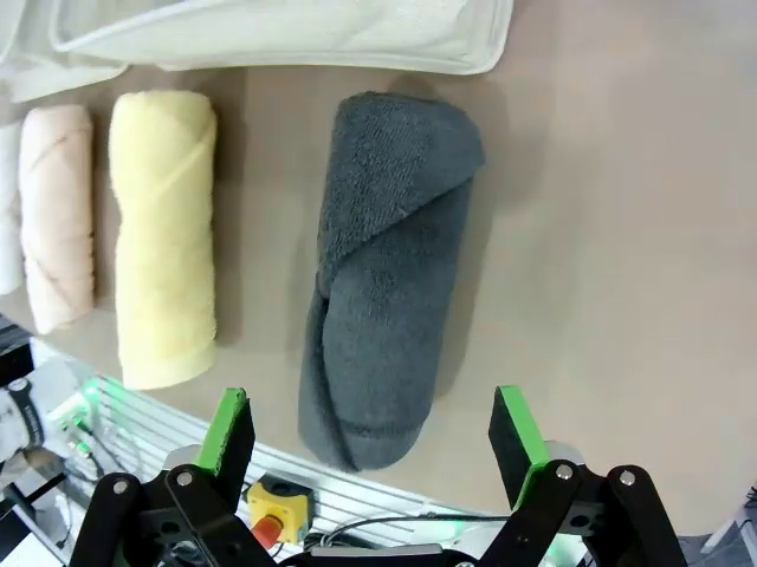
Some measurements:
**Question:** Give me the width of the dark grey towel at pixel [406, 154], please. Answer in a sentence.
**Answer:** The span of the dark grey towel at pixel [406, 154] from edge to edge is 7.0 cm.

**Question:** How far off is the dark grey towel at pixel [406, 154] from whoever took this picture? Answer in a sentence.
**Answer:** From the lens, the dark grey towel at pixel [406, 154] is about 19.0 cm away.

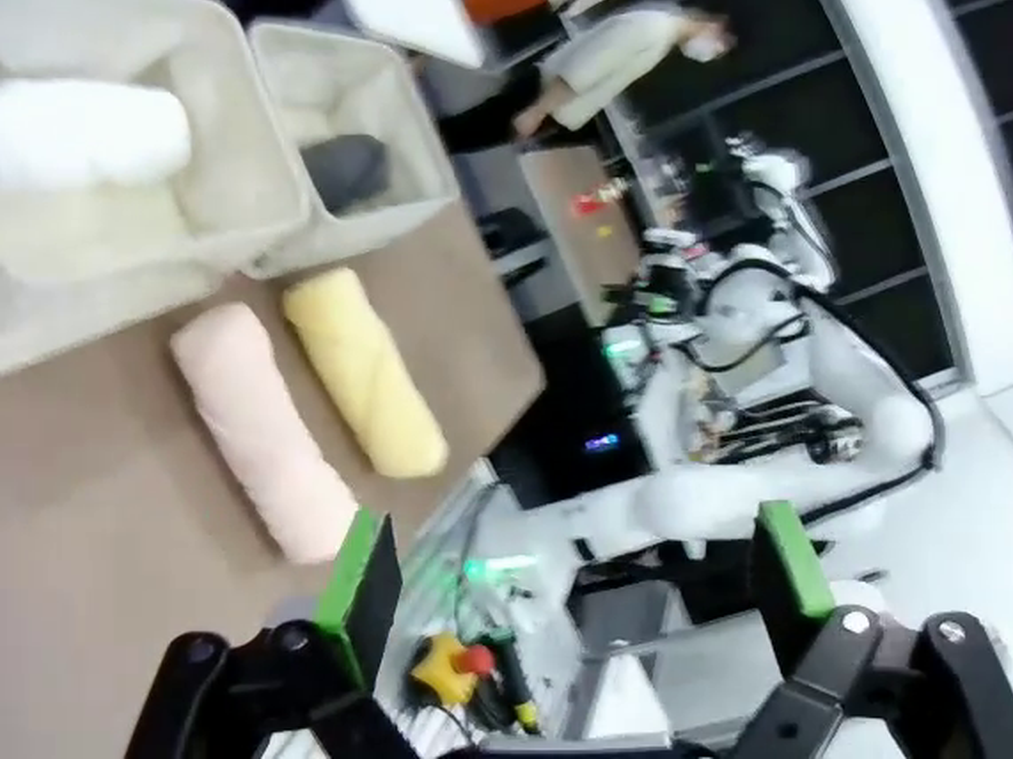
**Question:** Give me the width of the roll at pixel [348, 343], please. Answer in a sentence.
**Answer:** The span of the roll at pixel [348, 343] from edge to edge is 7.8 cm.

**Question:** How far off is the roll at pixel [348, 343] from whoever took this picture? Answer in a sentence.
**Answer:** From the lens, the roll at pixel [348, 343] is about 58.3 cm away.

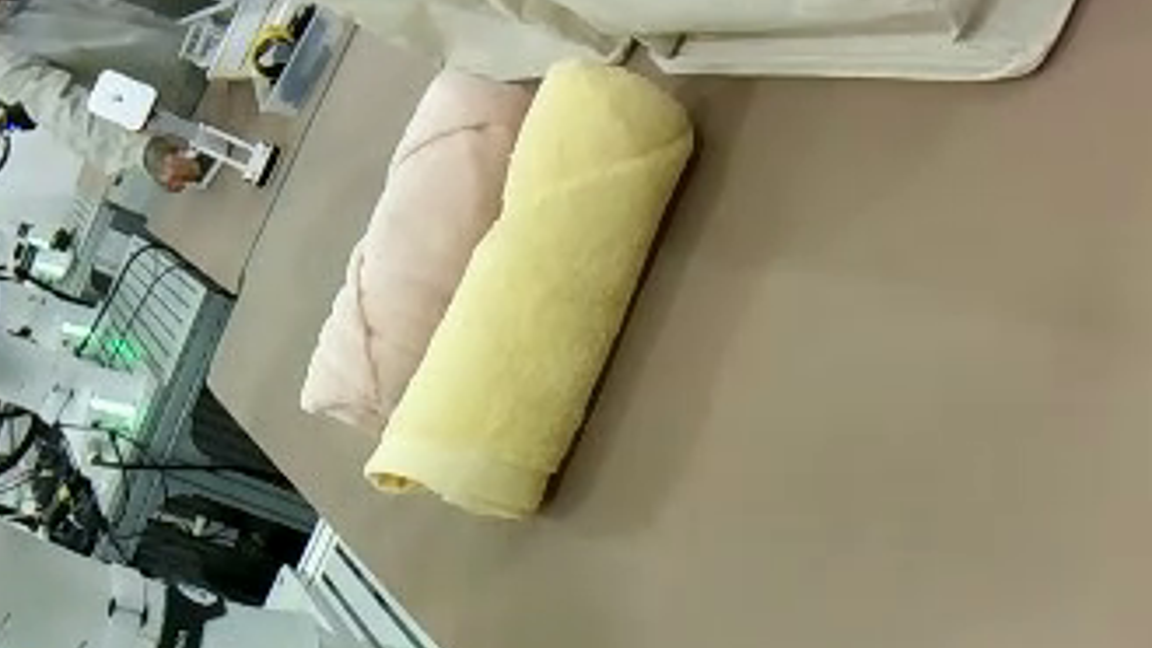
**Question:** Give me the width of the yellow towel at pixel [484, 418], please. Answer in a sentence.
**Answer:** The span of the yellow towel at pixel [484, 418] from edge to edge is 7.3 cm.

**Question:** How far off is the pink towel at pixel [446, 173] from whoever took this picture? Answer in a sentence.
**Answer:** From the lens, the pink towel at pixel [446, 173] is about 69.6 cm away.

